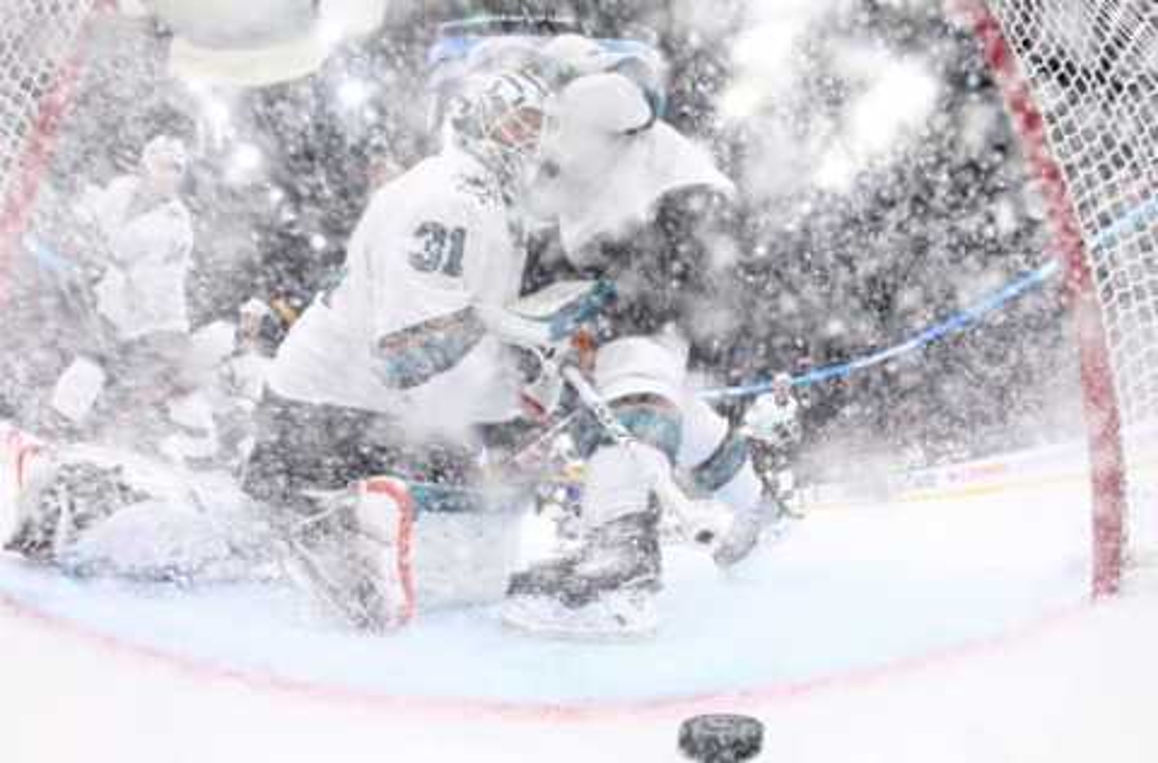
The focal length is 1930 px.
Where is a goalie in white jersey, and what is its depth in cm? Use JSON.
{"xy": [406, 332], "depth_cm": 429.5}
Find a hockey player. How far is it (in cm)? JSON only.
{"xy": [645, 346], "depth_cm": 438.7}
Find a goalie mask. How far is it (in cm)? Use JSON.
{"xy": [500, 121], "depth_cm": 430.3}
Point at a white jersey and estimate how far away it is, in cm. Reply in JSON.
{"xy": [413, 290], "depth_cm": 426.7}
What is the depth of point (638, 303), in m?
4.387
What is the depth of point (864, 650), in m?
4.390
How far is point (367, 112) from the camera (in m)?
4.455
